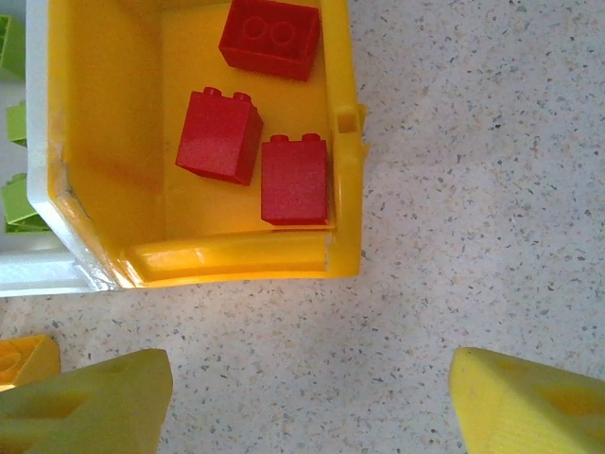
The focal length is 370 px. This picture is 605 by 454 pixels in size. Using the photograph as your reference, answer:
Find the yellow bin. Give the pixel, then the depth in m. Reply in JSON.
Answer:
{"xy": [95, 142], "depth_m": 0.158}

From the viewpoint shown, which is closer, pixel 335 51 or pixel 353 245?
pixel 335 51

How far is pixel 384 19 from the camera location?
8.49 inches

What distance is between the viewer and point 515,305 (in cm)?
19.4

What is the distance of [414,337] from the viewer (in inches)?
7.82

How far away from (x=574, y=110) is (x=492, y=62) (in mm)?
50

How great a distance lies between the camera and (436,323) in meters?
0.20

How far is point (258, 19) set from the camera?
19.6cm

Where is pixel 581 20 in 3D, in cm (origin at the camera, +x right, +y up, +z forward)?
(15.3, 11.6, 20.3)

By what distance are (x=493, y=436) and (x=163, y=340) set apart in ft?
0.61

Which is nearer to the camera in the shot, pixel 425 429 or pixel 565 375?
pixel 565 375

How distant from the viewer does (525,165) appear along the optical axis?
0.20m

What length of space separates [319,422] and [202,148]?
0.516 feet

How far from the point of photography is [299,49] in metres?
0.20

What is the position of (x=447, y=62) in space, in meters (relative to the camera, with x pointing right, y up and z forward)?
(0.082, 0.096, 0.209)

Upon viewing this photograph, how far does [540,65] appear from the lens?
20.3 centimetres

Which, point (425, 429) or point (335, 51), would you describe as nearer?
point (335, 51)

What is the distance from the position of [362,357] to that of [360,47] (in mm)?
176
